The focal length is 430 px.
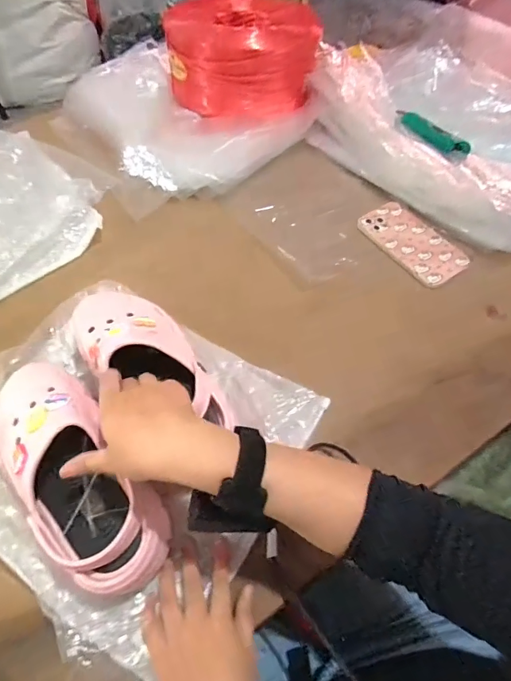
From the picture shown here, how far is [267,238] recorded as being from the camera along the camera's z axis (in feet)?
2.22

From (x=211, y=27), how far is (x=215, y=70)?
2.60 inches

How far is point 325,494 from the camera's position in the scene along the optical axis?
33.2 centimetres

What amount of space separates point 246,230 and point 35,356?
1.167 feet

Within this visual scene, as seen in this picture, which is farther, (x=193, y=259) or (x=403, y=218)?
(x=193, y=259)

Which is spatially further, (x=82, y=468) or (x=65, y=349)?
(x=65, y=349)

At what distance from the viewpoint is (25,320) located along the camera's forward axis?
0.63 meters

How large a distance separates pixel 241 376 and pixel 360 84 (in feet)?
1.69

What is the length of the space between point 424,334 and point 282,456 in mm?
265

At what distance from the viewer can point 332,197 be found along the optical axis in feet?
2.25

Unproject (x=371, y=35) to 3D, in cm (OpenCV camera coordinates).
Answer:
(57.9, -152.2, 216.2)

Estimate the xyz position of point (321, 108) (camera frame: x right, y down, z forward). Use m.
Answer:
(0.111, -0.390, 0.726)

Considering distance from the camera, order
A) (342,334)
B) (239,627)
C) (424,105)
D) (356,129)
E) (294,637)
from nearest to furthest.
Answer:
(239,627) → (294,637) → (342,334) → (356,129) → (424,105)

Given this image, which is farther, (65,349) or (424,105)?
(424,105)

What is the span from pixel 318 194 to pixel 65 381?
0.47 metres

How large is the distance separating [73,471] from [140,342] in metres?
0.14

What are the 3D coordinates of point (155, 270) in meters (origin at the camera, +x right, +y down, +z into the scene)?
(-0.166, -0.116, 0.714)

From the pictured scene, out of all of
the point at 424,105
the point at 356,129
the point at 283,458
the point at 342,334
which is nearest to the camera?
the point at 283,458

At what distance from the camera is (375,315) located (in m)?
0.57

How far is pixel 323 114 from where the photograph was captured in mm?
728

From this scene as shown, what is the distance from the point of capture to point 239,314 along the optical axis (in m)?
0.72

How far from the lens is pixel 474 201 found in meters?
0.58

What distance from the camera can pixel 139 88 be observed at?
0.82 m
